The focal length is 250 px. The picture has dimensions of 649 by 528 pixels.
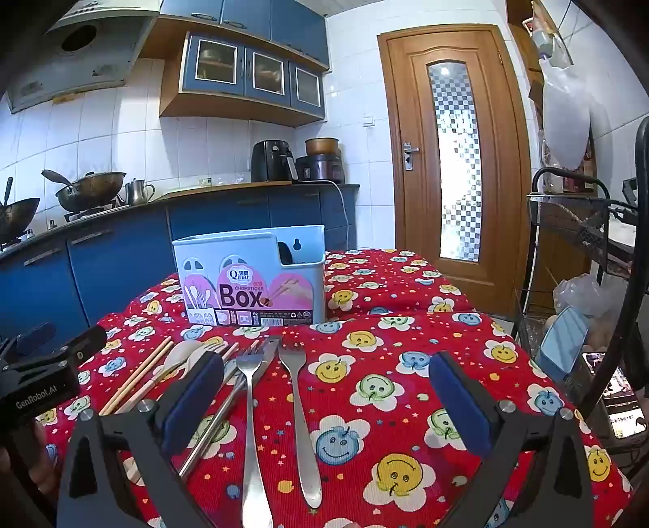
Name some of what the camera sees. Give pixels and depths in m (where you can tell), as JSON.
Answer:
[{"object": "phone", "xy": [617, 394]}, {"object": "wooden door", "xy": [455, 150], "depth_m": 1.170}, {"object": "spoon", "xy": [182, 353], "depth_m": 0.220}, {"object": "black wire rack", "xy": [576, 228]}]

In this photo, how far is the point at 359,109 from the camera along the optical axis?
1.391m

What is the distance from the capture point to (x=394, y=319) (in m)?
0.265

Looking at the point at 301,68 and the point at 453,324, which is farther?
the point at 301,68

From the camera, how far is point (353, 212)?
5.418ft

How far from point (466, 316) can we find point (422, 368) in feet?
0.370

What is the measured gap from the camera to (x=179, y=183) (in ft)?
3.690

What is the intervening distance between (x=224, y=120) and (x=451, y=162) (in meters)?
1.416

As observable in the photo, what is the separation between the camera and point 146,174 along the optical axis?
0.953m

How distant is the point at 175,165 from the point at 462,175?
5.344 ft

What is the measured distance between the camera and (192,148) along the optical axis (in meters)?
1.128

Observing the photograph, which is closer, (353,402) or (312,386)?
(353,402)

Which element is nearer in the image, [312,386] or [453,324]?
[312,386]

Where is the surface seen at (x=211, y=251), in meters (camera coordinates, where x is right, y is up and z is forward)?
(-0.130, 0.035, 0.262)

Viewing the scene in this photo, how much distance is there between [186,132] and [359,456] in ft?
5.147

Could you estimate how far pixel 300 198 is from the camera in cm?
121.8

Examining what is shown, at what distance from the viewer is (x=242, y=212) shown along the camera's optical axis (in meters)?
0.954

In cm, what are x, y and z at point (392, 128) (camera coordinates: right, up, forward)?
(42.9, 97.1, 132.5)
